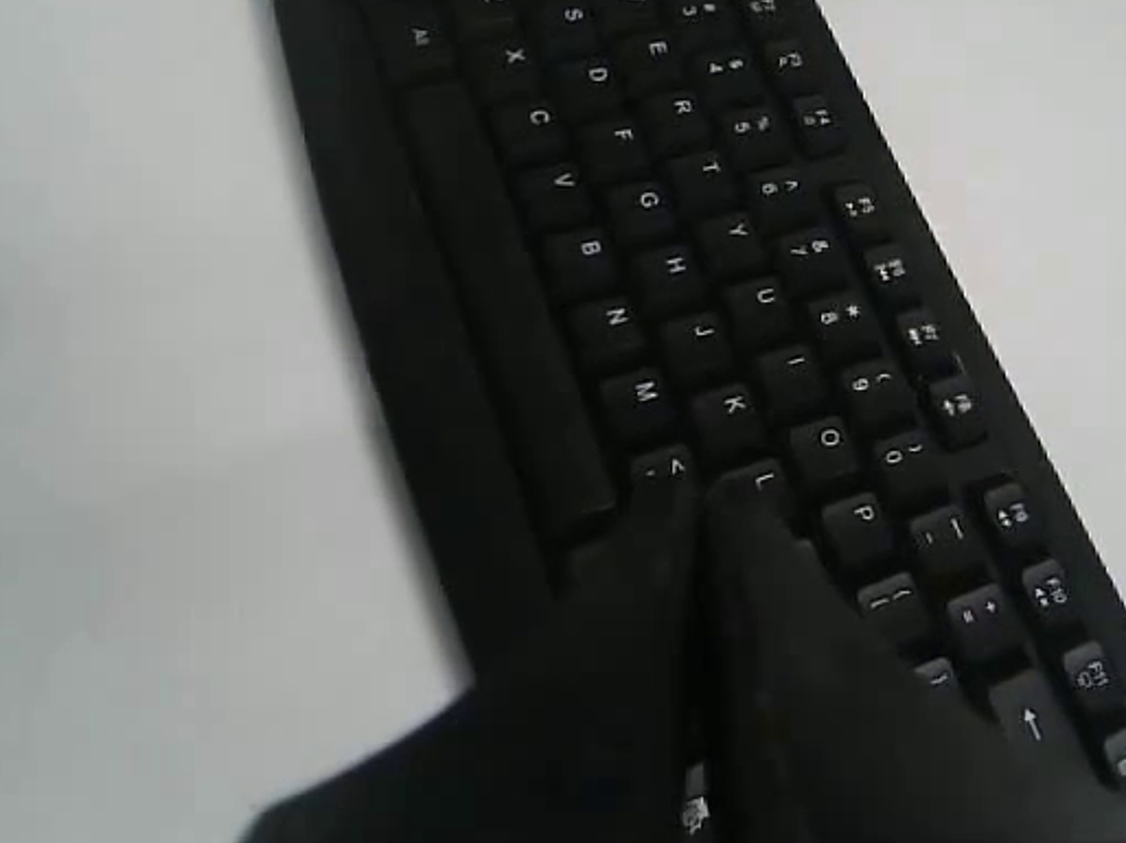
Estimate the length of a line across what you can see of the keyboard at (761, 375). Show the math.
True size: about 14.7 cm
Endpoints: (427, 545), (955, 278)
Size in pixels = sqrt((955 - 427)^2 + (545 - 278)^2) = 592 px
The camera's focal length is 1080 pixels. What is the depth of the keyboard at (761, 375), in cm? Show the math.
Depth = focal length * true size / size in pixels = 1080 * 14.7 / 592 = 26.8 cm
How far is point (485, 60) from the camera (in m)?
0.27
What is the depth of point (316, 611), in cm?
22.5
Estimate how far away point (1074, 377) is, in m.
0.30
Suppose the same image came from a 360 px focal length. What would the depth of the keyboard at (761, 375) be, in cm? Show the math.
Depth = focal length * true size / size in pixels = 360 * 14.7 / 592 = 8.9 cm
